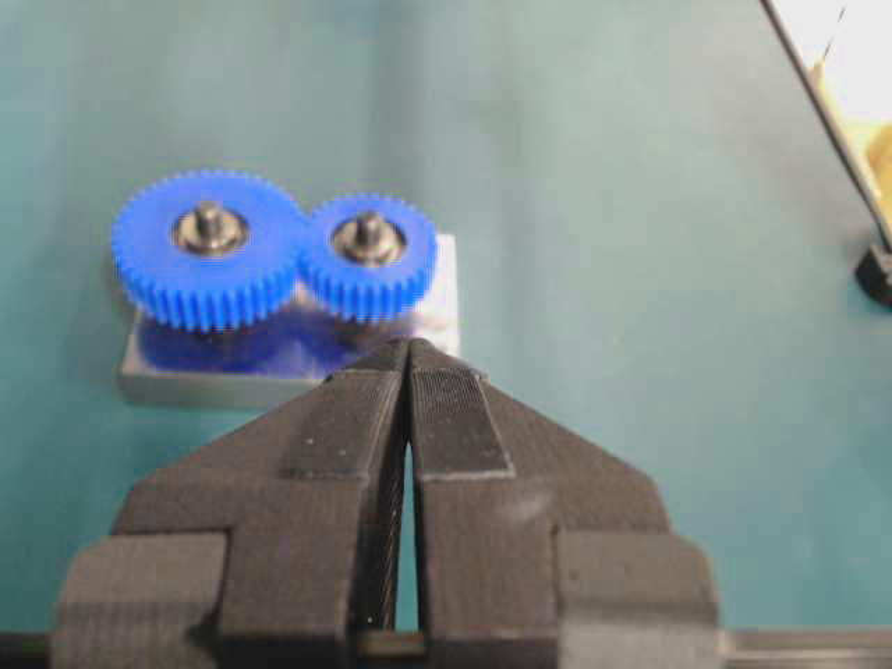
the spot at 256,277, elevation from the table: 67 millimetres
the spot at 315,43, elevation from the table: 0 millimetres
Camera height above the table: 346 millimetres
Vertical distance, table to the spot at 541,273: 0 millimetres
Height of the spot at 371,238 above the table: 77 millimetres
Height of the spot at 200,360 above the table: 23 millimetres
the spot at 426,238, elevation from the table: 68 millimetres
